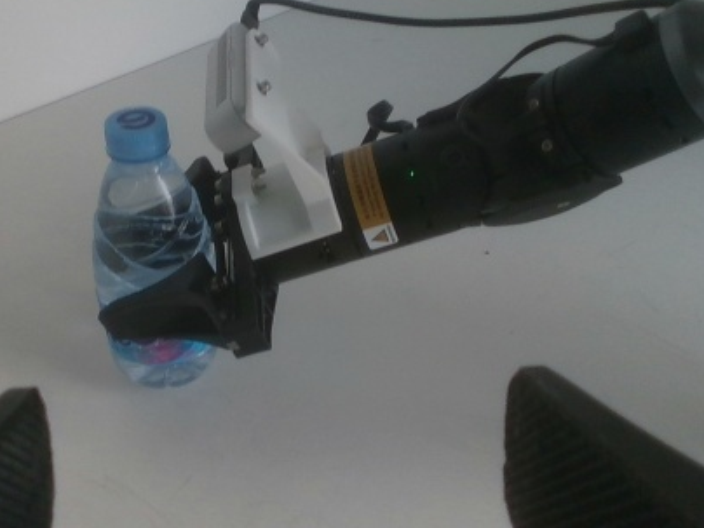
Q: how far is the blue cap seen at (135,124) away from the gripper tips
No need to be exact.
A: Something like 0.29 meters.
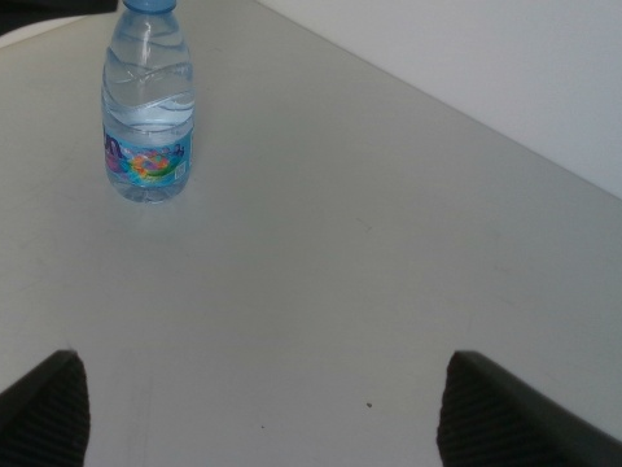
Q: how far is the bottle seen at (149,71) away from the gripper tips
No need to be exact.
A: Something like 0.30 meters.
